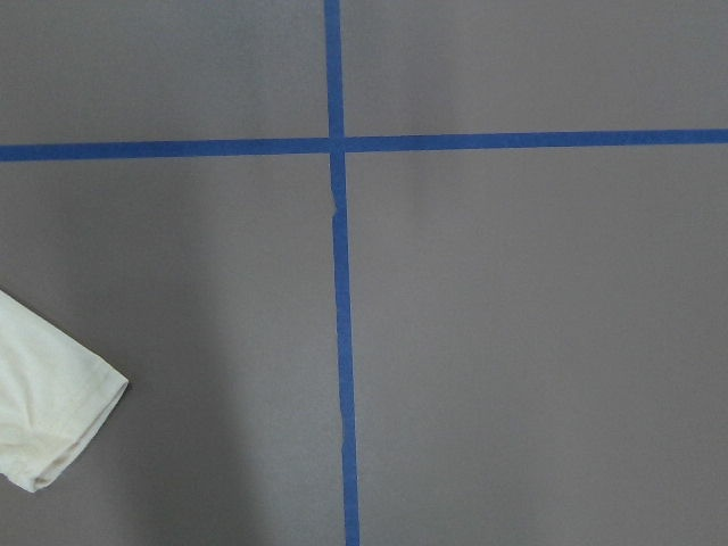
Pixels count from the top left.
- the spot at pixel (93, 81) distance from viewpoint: 13 inches
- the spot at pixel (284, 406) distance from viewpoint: 14 inches
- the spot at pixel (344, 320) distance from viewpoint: 14 inches
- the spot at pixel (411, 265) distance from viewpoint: 14 inches
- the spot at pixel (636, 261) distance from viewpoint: 15 inches
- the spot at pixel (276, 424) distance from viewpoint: 14 inches
